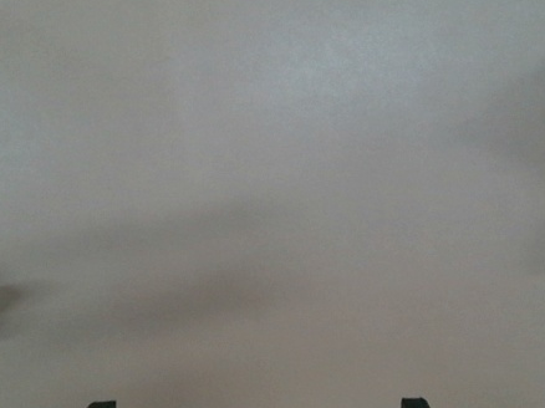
| the spot at (494,205) distance from viewpoint | 0.639 m |
| depth to the spot at (8,168) | 0.630 m |
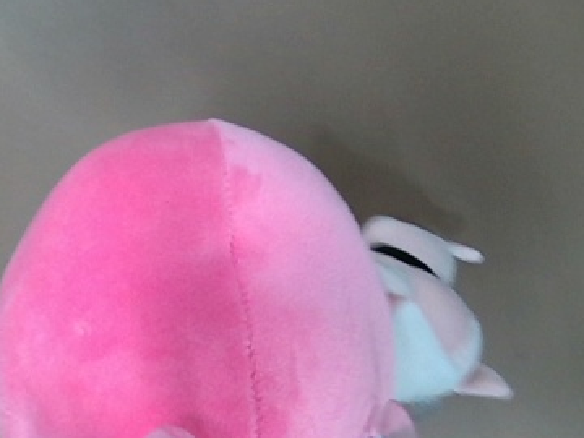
| the spot at (244,213) distance from viewpoint | 0.177 m |
| depth to the spot at (382,30) | 0.558 m |
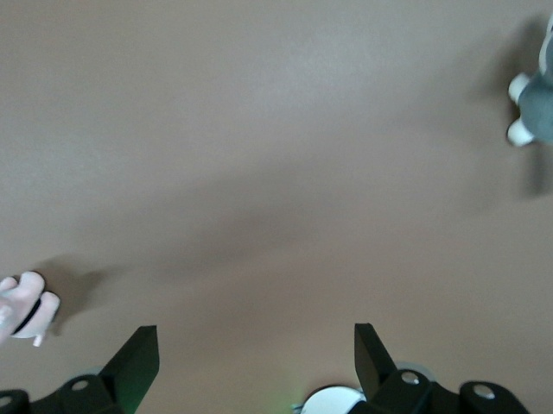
| the spot at (17,102) distance from viewpoint | 0.566 m |
| depth to the spot at (292,380) | 0.710 m |
